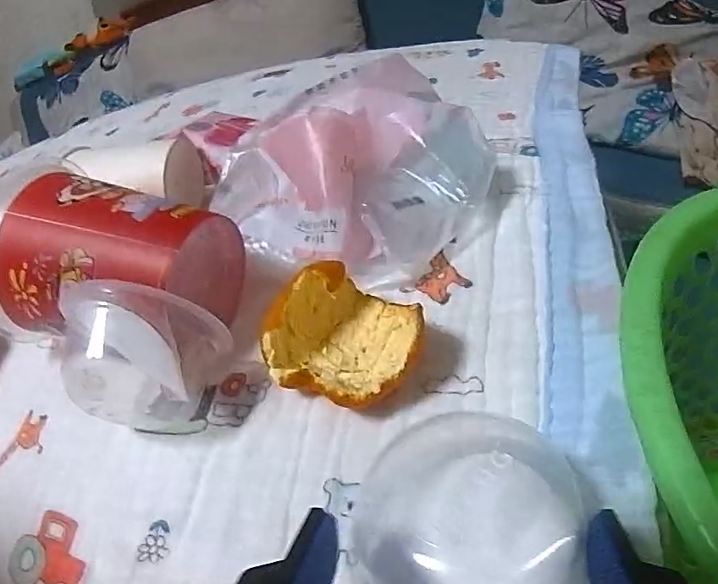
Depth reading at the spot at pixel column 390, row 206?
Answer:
about 22.3 cm
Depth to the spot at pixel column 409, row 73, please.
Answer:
about 23.8 cm
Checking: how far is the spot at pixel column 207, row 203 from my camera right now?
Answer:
about 30.6 cm
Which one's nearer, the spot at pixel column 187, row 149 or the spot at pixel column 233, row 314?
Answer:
the spot at pixel column 233, row 314
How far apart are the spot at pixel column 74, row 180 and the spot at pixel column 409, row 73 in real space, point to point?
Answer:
about 16.2 cm
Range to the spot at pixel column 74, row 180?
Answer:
about 21.0 cm
